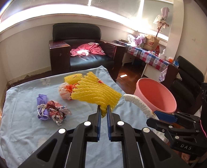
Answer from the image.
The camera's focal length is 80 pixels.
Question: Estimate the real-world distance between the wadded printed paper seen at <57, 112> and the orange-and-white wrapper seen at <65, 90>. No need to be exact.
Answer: 7 centimeters.

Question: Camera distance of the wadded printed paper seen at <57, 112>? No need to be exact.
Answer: 19 centimeters.

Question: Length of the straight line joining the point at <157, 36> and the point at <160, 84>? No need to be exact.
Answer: 189 centimeters.

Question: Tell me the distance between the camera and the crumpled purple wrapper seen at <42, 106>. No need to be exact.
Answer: 18 centimeters.

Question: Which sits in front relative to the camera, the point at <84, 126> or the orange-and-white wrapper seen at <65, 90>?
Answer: The point at <84, 126>.

